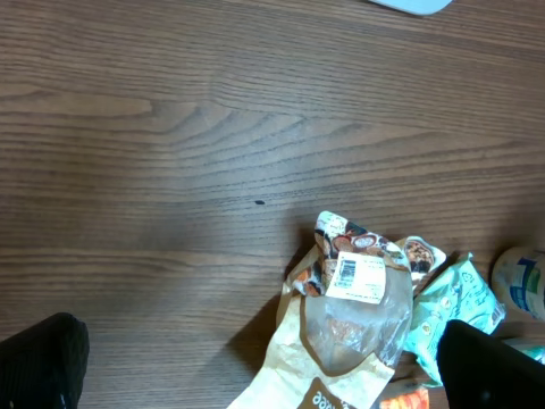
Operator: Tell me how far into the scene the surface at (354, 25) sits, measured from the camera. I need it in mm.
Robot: 338 millimeters
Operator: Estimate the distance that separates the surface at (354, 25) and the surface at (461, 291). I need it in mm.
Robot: 266 millimeters
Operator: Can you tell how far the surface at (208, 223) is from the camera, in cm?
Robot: 31.5 centimeters
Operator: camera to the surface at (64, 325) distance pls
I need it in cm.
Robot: 8.8 centimeters
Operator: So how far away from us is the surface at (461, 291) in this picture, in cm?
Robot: 35.1 centimeters
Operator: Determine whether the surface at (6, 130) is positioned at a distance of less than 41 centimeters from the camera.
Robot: Yes
